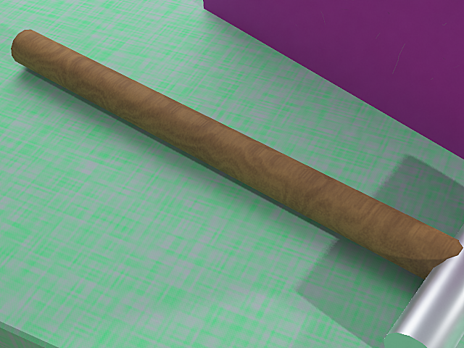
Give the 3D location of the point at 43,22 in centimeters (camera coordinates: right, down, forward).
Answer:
(-14.3, -11.4, 51.0)

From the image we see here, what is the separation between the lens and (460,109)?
14.81 inches

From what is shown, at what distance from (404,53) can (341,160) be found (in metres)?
0.071

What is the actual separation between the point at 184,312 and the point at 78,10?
0.290 m

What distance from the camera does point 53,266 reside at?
0.350 meters

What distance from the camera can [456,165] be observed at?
391 mm

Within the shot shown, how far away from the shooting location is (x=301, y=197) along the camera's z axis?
0.351 meters

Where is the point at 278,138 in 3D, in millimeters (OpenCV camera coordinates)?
(29, -22, 412)

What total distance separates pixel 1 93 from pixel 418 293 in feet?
0.983

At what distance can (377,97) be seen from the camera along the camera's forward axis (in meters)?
0.422

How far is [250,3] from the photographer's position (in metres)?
0.470

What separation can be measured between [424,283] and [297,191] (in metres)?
0.080

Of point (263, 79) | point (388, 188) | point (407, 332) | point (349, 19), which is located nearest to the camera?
point (407, 332)

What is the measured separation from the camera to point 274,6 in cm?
45.3

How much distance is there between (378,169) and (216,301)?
0.420ft

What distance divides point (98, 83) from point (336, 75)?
0.502 ft

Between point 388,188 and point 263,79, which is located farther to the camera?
point 263,79

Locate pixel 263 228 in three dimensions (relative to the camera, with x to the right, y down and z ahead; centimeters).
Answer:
(1.7, 2.9, 36.3)

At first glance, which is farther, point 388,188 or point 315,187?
point 388,188

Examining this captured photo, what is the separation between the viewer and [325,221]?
34.7 cm

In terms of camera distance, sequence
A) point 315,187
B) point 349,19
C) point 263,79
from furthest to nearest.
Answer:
point 263,79 > point 349,19 > point 315,187

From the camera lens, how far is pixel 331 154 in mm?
401

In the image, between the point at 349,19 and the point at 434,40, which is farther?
the point at 349,19
